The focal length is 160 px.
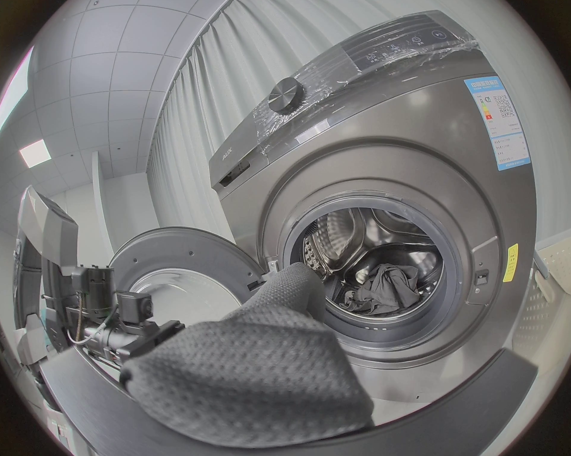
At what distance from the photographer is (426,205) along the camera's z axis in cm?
14.7

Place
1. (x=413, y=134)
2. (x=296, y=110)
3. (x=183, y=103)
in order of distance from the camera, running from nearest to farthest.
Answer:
(x=413, y=134) → (x=296, y=110) → (x=183, y=103)

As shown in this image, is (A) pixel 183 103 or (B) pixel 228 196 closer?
(B) pixel 228 196

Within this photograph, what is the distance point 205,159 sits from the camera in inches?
49.62

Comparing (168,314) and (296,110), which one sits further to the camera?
(168,314)

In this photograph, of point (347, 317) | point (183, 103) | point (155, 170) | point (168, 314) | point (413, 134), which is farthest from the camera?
point (155, 170)

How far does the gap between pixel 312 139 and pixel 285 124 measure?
50mm

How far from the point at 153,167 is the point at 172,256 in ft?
13.824

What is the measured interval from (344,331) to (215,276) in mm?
307

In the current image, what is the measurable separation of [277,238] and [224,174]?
0.621 feet

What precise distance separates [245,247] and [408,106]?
0.408 m

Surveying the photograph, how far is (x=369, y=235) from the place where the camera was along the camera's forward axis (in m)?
0.453

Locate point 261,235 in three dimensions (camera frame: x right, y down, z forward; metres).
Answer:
(-0.053, 0.016, 0.339)

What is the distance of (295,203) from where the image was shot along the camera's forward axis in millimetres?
264

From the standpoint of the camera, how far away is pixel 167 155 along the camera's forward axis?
2010mm

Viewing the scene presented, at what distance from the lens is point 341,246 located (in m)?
0.543

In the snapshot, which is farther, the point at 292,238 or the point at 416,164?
the point at 292,238

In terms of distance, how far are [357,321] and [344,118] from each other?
40.7 cm

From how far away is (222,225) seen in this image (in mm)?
1342

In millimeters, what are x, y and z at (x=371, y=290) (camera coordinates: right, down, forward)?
(233, 169, 372)

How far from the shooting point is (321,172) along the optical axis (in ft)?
0.713

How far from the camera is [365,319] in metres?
0.313

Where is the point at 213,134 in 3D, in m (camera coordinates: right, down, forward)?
(-0.601, -0.778, 1.107)
